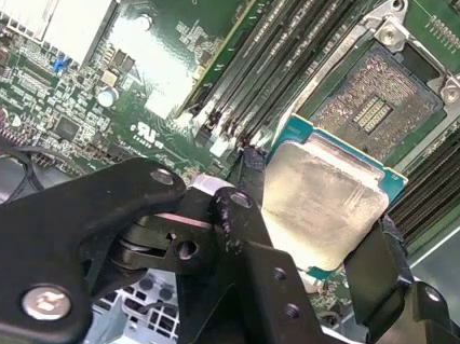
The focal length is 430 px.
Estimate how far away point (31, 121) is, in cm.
24.2
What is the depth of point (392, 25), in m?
0.205
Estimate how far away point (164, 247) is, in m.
0.103
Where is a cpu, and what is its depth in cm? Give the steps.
Location: (322, 203)
Edge pixels: (265, 171), (368, 232)
Apparent size = sqrt((368 - 265)**2 + (232 - 171)**2) = 120 px
Real size ~ 4.2 cm
Depth = focal length * real size / apparent size = 430 * 4.2 / 120 = 15.1 cm
